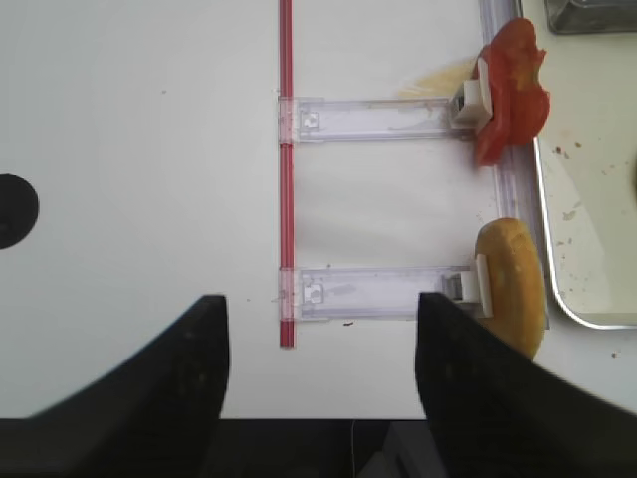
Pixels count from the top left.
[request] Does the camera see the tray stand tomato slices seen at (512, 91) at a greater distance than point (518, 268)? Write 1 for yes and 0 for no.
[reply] 1
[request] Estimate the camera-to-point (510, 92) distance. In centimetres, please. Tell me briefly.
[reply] Maybe 34.3cm.
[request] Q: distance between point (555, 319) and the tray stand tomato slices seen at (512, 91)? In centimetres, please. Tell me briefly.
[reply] About 16.4cm, straight-line.
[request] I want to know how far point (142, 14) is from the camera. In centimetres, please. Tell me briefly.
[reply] Close to 41.1cm.
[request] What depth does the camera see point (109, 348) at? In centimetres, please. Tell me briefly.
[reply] Roughly 35.5cm from the viewpoint.
